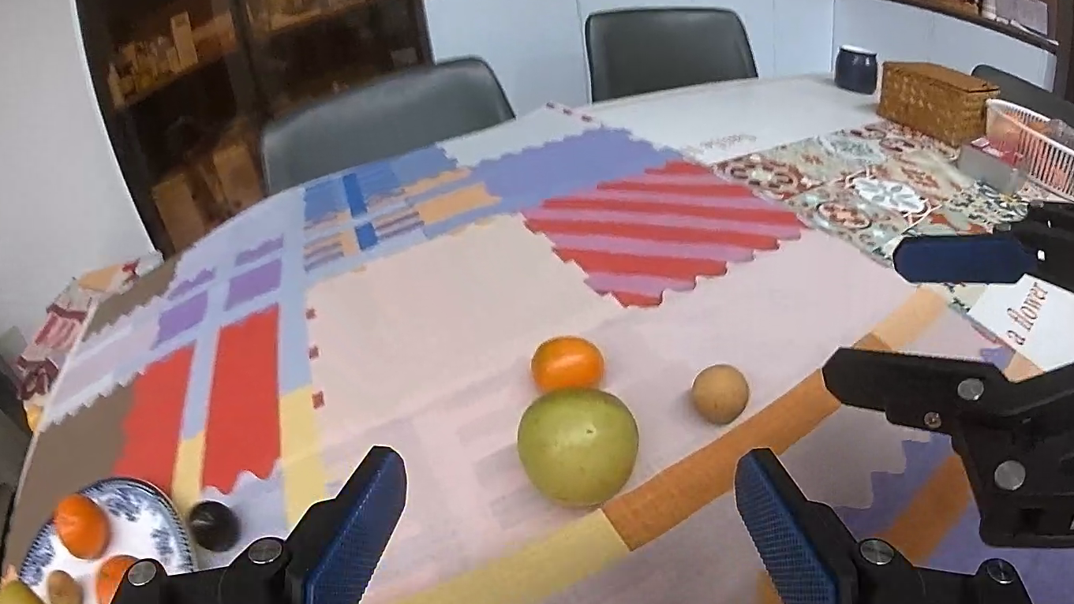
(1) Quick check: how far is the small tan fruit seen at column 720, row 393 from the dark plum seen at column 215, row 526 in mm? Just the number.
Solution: 251
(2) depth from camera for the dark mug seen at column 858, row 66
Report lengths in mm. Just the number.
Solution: 700
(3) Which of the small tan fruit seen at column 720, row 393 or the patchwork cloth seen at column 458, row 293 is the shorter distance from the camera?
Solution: small tan fruit
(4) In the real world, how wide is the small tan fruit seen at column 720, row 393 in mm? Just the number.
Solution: 28
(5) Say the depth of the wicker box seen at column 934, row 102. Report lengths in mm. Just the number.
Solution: 510
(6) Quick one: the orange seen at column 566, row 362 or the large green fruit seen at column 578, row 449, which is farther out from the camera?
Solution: orange
